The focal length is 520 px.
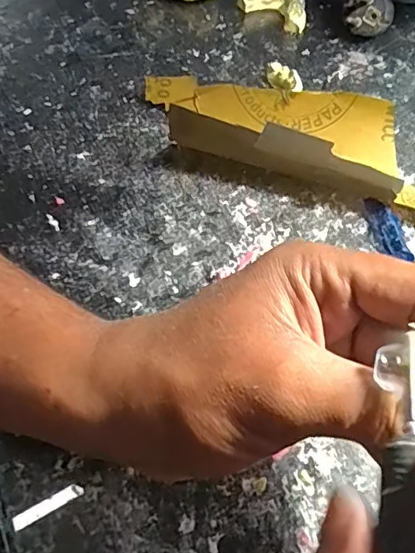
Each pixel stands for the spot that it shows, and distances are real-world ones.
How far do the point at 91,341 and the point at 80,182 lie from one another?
156 mm

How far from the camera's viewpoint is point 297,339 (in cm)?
16.6

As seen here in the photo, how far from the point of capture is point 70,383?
18.4cm

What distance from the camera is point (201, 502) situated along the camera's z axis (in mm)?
231

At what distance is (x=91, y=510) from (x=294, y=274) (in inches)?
5.21

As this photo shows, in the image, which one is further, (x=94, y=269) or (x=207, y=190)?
(x=207, y=190)

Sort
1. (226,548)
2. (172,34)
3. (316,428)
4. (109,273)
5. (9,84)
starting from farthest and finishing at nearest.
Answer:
(172,34) → (9,84) → (109,273) → (226,548) → (316,428)

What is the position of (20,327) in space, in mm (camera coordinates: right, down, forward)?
(-65, 17, 194)

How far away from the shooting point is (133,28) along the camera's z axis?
15.89 inches

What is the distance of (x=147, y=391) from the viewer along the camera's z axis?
17.2cm

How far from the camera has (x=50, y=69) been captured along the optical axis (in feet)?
1.226

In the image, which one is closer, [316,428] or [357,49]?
[316,428]

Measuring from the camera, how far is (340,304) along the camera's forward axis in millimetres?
172

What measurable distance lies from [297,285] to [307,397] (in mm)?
36

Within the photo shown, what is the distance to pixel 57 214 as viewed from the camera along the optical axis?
307mm

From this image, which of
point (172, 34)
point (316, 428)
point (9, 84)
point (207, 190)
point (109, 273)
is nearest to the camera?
point (316, 428)

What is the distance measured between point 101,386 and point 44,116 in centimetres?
23.4

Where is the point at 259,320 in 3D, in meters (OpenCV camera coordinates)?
(0.017, 0.014, 0.167)

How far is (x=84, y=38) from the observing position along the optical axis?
39.4 cm

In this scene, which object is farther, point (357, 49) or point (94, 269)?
point (357, 49)

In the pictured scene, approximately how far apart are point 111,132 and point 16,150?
5.9 cm

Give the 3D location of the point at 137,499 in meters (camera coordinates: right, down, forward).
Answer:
(-0.027, 0.090, 0.232)
